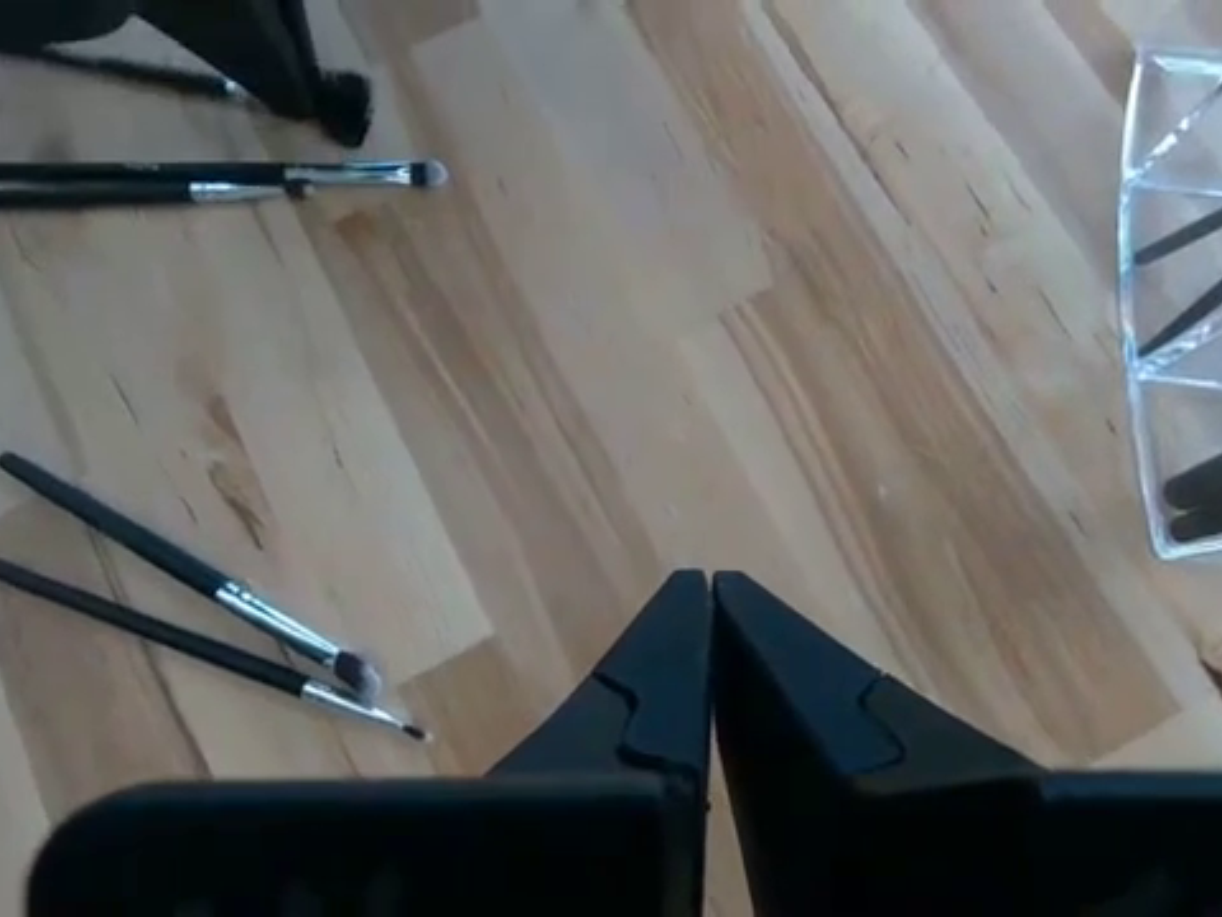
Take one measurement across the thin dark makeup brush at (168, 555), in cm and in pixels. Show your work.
Actual span ~ 13.7 cm
Opposite edges: (6, 453), (379, 689)
Span in pixels = sqrt((379 - 6)**2 + (689 - 453)**2) = 441 px
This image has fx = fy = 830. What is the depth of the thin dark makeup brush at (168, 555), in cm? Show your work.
Depth = focal length * actual span / span in pixels = 830 * 13.7 / 441 = 25.8 cm
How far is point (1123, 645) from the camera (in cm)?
24.3
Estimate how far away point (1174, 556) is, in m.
0.247
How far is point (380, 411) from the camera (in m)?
0.256
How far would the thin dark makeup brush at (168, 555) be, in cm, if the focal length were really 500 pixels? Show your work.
Depth = focal length * actual span / span in pixels = 500 * 13.7 / 441 = 15.5 cm
